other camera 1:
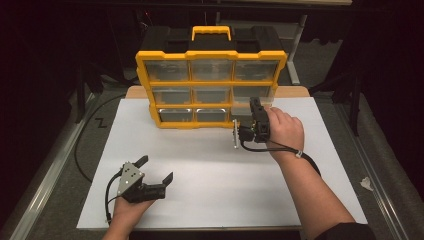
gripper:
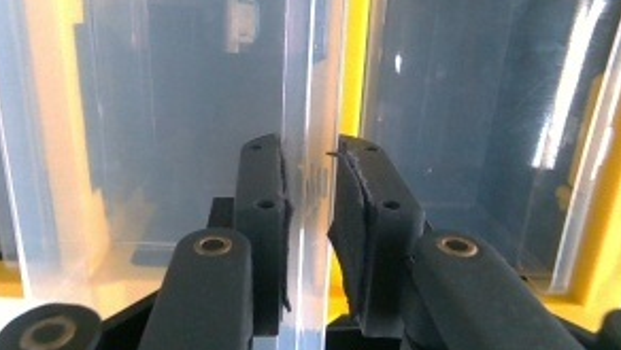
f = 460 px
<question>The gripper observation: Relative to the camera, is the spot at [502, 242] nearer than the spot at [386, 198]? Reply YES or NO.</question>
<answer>NO</answer>
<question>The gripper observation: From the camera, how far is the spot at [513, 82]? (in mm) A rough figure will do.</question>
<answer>roughly 162mm</answer>
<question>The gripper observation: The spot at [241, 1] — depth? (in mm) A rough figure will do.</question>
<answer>roughly 153mm</answer>
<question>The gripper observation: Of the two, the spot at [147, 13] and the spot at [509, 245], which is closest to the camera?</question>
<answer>the spot at [147, 13]</answer>
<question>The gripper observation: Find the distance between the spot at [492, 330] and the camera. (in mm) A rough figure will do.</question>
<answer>roughly 59mm</answer>
